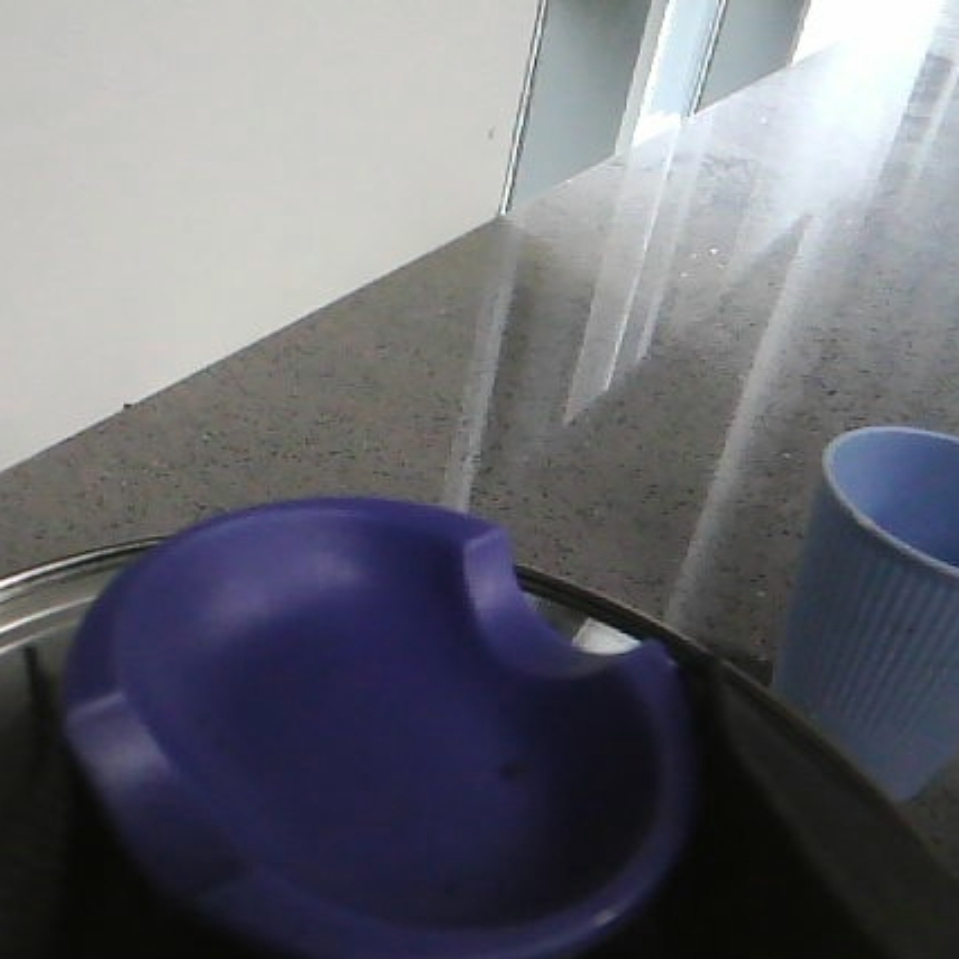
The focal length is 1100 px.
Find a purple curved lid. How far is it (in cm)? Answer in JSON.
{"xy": [342, 746], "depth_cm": 10.0}
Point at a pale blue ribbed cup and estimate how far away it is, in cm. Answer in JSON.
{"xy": [921, 656], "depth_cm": 32.0}
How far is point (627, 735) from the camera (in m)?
0.094
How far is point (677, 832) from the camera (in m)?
0.087
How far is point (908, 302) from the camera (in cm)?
71.9
